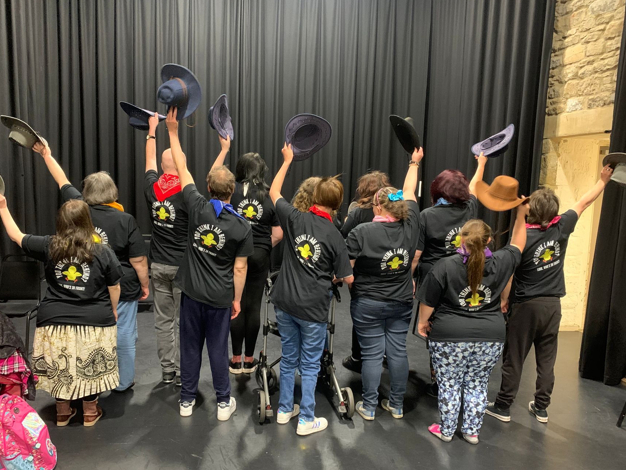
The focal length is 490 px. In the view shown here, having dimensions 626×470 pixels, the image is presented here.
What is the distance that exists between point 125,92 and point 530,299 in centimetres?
572

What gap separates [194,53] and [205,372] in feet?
15.8

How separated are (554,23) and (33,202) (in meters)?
5.98

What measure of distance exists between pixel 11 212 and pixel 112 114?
6.51ft

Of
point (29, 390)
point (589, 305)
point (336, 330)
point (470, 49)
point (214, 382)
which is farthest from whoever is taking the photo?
point (470, 49)

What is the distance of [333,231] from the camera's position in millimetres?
2767

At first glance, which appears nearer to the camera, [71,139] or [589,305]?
[589,305]

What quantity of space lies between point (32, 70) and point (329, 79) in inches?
155

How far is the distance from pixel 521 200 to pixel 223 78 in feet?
17.5

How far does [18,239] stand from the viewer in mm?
2616

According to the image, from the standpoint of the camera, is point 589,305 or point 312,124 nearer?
point 312,124

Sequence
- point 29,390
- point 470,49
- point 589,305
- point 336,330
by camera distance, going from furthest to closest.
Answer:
point 470,49, point 336,330, point 589,305, point 29,390

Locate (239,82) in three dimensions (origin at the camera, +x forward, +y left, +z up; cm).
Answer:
(711, 108, 223)

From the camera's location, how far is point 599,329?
3.90 m

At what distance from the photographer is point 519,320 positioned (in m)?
3.11

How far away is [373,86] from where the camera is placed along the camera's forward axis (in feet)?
24.3

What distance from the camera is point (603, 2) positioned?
165 inches

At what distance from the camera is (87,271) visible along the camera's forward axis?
2624 millimetres

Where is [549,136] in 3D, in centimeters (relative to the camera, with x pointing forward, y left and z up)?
(476, -229, 96)

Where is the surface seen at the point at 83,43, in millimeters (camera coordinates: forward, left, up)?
(6262, 2984, 2488)

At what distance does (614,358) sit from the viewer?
3791mm

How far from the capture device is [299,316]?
109 inches

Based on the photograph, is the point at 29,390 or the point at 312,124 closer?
the point at 29,390
